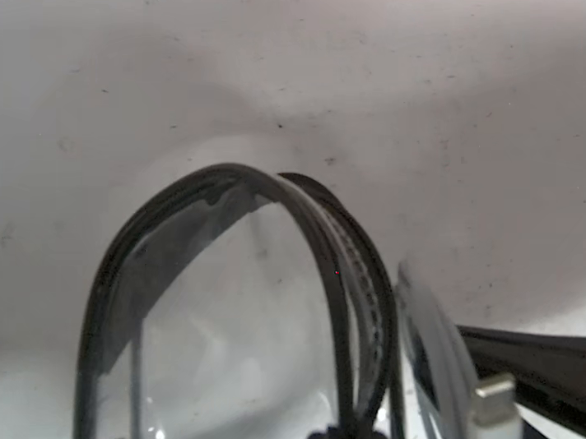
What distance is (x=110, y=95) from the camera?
191 millimetres

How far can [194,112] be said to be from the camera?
7.81 inches

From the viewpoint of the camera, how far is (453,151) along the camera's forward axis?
0.228 m

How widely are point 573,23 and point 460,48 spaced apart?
6.8cm

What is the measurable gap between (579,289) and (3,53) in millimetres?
241

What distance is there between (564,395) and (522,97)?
15.2 cm

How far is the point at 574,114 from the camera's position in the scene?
247mm

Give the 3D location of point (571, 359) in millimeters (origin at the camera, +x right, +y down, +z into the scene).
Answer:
(68, 31, 133)

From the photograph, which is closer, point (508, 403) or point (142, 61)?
point (508, 403)

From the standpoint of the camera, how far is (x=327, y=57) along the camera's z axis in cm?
21.3

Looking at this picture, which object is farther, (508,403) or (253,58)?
(253,58)

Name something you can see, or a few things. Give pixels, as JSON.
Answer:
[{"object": "open case", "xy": [224, 385]}]

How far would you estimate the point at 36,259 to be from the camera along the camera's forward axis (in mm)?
183

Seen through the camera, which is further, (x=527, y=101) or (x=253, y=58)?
(x=527, y=101)

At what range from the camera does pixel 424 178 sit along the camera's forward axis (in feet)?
0.731

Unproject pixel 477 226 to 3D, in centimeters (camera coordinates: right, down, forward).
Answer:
(7.8, 0.2, 22.9)

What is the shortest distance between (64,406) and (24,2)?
4.77 inches

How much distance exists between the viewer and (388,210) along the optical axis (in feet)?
0.713
